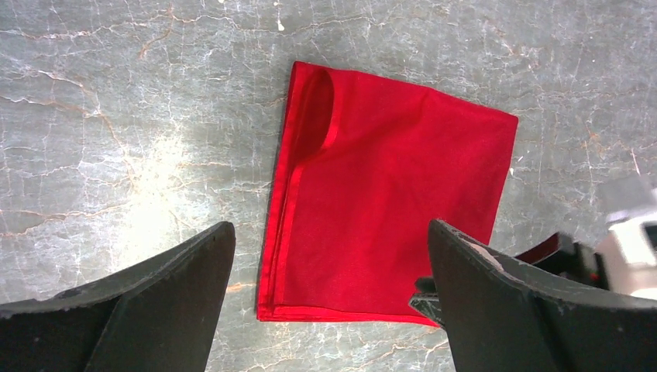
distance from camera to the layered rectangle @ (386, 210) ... 33 cm
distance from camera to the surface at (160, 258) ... 10 cm
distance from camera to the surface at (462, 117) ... 34 cm
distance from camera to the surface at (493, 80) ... 34 cm
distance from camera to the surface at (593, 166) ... 41 cm
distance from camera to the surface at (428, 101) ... 32 cm
